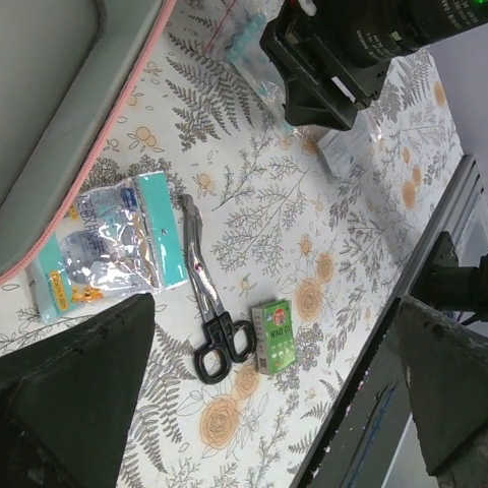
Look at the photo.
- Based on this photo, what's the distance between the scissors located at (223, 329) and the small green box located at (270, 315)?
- 0.045 m
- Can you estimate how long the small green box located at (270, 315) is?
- 0.060 m
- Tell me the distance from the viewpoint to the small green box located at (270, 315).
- 0.373 m
